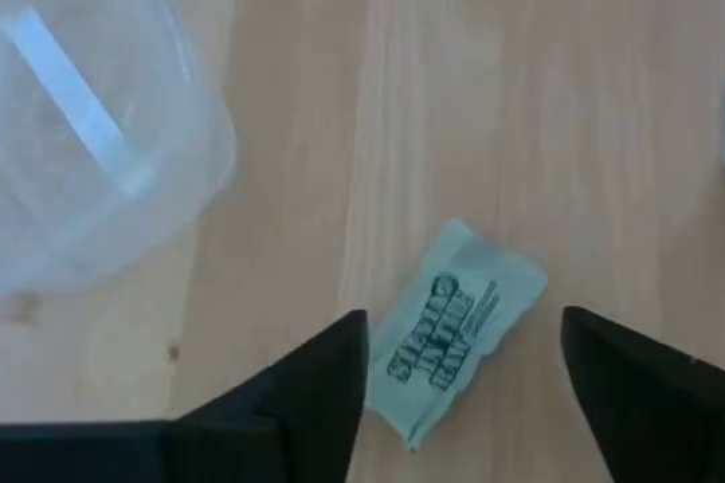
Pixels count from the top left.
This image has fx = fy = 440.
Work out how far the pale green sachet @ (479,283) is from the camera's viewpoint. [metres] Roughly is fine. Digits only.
0.13

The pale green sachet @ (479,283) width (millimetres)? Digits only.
28

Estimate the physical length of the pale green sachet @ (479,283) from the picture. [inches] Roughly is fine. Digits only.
2

